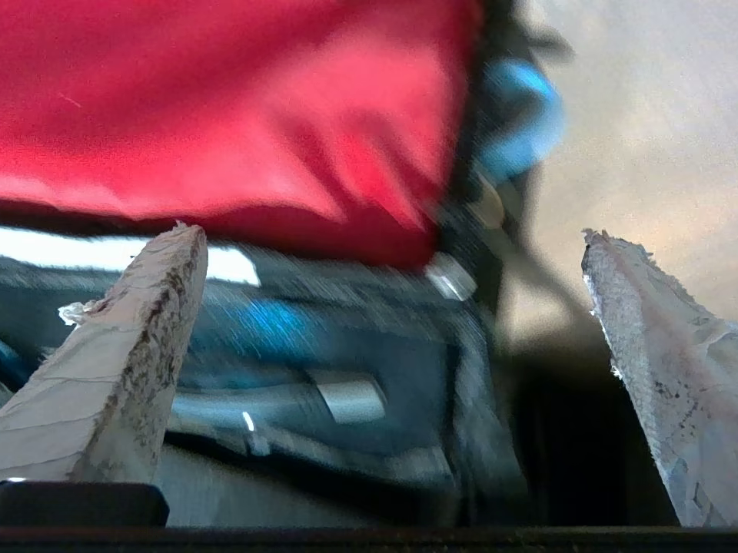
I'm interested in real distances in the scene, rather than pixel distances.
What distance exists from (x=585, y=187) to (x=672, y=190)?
0.177 ft

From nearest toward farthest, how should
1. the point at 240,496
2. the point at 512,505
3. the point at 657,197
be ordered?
the point at 657,197
the point at 512,505
the point at 240,496

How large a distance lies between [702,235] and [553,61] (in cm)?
18.1

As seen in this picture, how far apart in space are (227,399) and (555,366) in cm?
35.3

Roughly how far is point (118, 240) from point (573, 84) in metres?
0.246

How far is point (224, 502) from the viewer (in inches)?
27.28

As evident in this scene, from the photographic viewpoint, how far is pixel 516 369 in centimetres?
50.3

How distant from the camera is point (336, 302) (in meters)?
0.177

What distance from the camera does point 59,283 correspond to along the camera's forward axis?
0.695ft

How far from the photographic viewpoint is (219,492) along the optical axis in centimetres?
69.5

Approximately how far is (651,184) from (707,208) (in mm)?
45

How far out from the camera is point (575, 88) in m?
0.276

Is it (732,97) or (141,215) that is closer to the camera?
(141,215)

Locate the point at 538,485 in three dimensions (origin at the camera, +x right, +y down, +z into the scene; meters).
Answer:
(0.150, 0.186, 0.437)

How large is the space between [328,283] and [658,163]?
25.0cm

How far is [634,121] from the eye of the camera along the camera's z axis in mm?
288

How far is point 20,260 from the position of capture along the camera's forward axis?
0.201 meters

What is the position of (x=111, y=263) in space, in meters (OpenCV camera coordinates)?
(-0.102, -0.005, 0.190)

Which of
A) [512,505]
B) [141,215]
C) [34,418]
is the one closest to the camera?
[34,418]

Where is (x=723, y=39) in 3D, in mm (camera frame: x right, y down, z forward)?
(175, -118, 246)

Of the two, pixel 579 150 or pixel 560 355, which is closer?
pixel 579 150

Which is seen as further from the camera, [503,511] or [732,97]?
[503,511]

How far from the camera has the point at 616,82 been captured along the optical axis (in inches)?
10.68
